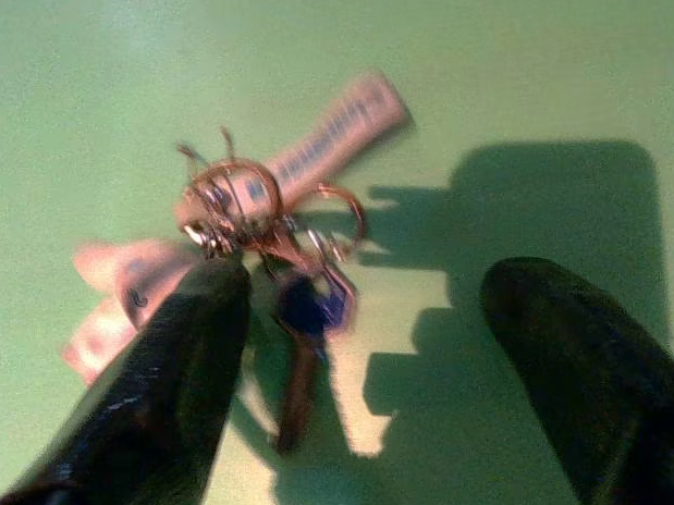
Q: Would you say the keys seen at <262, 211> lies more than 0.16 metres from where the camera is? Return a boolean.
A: false
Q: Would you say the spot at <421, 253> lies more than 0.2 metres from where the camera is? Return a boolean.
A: false
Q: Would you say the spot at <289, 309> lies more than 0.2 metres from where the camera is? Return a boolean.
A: false
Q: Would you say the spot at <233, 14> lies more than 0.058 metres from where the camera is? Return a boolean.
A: true
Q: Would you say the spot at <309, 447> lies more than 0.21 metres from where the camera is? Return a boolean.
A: false
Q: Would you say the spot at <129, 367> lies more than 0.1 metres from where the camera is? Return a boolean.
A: false
